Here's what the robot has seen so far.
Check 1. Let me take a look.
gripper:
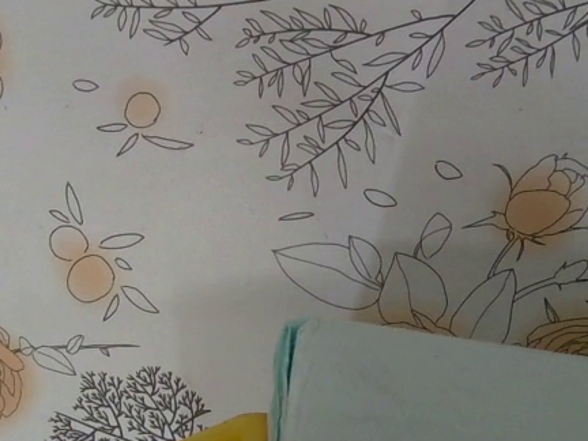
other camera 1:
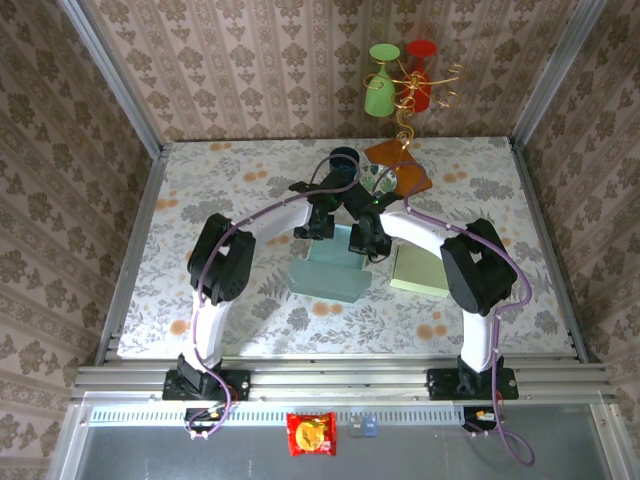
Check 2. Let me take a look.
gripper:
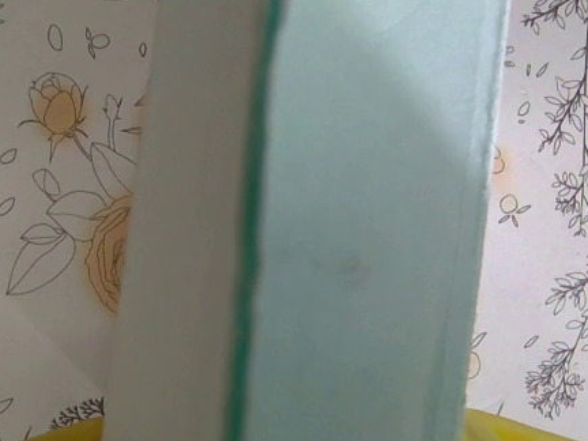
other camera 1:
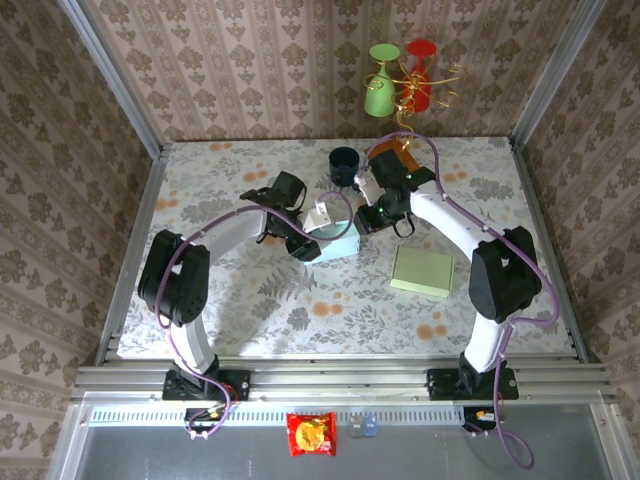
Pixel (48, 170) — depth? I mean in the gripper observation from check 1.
125 millimetres.

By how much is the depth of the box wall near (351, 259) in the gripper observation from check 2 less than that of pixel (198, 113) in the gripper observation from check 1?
61 millimetres.

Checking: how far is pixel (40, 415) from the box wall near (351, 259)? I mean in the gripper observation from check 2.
139 millimetres.

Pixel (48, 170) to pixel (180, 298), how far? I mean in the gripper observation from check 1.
44 millimetres.

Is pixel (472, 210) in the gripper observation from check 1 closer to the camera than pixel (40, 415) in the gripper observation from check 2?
Yes.

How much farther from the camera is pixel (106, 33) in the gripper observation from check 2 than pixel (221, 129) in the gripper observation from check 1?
46 millimetres.

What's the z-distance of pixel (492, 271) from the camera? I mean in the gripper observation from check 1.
119 millimetres.

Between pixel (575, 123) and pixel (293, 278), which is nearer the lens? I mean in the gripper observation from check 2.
Pixel (293, 278).

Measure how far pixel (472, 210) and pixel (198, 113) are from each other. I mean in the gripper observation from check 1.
65 millimetres.

